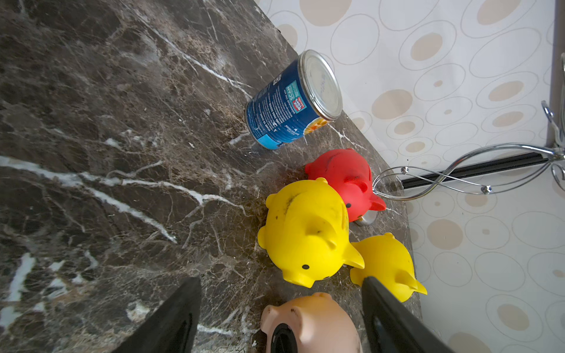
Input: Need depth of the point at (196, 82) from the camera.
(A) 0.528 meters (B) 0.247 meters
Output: B
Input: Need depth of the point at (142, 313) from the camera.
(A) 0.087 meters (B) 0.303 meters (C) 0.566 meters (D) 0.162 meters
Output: D
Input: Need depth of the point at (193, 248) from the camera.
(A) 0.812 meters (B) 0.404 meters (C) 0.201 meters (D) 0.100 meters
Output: C
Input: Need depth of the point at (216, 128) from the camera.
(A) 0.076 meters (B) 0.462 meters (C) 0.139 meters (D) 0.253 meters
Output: D
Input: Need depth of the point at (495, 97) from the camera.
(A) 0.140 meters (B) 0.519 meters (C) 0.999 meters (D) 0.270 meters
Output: B
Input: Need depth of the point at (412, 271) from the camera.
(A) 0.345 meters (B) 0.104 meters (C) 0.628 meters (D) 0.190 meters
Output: A
